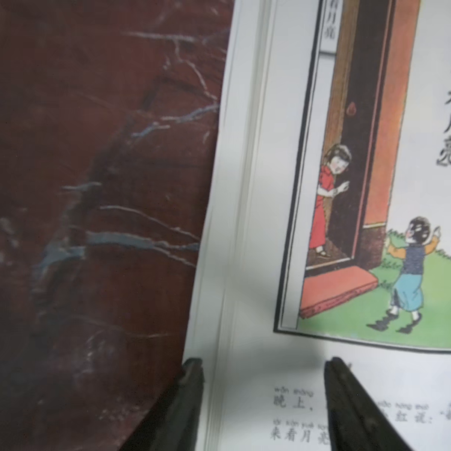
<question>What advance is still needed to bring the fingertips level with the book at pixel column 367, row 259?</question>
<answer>It's 2.2 cm.</answer>
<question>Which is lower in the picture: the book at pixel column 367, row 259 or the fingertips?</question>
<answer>In the picture, the fingertips appear lower than the book at pixel column 367, row 259.</answer>
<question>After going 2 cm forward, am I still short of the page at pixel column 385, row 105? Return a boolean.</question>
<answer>True</answer>
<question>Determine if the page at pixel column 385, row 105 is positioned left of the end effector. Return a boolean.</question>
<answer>False</answer>
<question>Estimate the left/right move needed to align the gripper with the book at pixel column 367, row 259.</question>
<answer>4.2 cm to the right, approximately.</answer>
